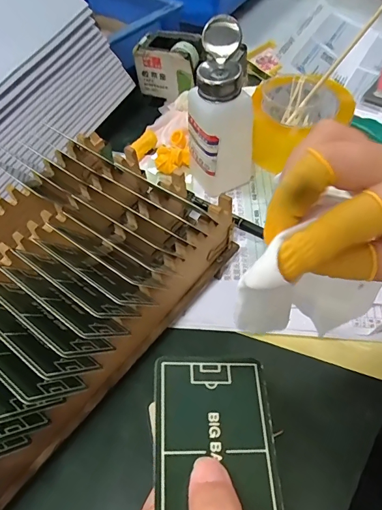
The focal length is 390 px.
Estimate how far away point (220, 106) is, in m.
0.35
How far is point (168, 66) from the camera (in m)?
0.47
